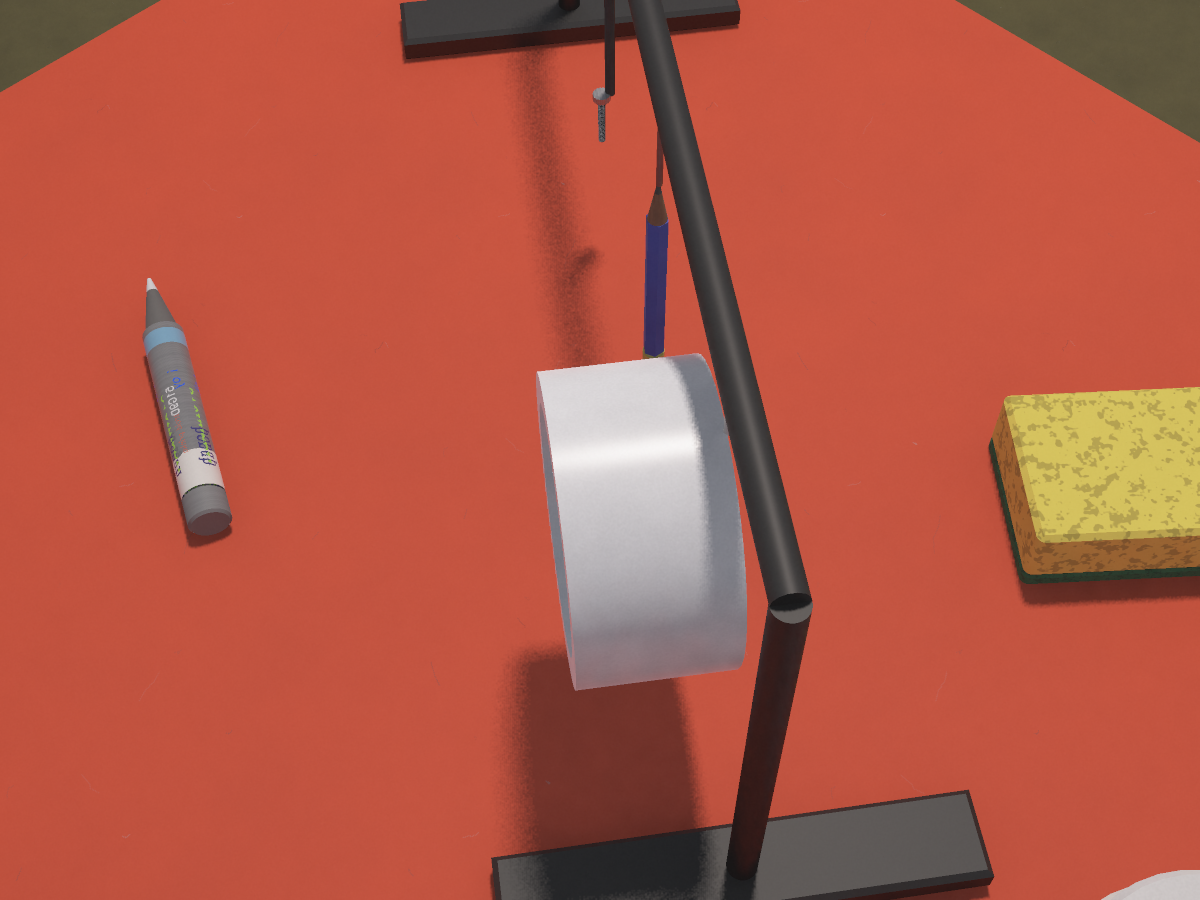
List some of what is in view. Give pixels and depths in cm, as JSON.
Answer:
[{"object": "bolt", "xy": [601, 100], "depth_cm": 61.0}, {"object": "marker", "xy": [184, 420], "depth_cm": 60.1}]

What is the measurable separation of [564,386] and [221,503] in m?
0.20

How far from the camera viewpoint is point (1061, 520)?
1.815 feet

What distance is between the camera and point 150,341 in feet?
2.05

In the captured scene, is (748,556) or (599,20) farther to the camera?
(599,20)

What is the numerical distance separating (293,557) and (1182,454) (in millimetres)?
330

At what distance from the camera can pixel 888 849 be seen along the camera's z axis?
0.51 m

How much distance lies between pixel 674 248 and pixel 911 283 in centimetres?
10.1

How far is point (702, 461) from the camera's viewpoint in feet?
1.38

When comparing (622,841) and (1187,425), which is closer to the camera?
(622,841)

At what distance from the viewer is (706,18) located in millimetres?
743

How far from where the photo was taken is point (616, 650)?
1.410ft

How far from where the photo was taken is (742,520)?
593mm

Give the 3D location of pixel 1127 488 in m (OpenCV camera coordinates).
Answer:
(0.189, 0.014, 0.561)

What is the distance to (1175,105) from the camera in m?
1.61

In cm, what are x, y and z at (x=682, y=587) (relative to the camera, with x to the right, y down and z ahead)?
(2.2, 3.7, 42.0)

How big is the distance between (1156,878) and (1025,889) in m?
0.10

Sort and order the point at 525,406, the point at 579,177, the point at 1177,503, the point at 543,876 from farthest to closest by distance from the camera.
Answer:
the point at 579,177, the point at 525,406, the point at 1177,503, the point at 543,876
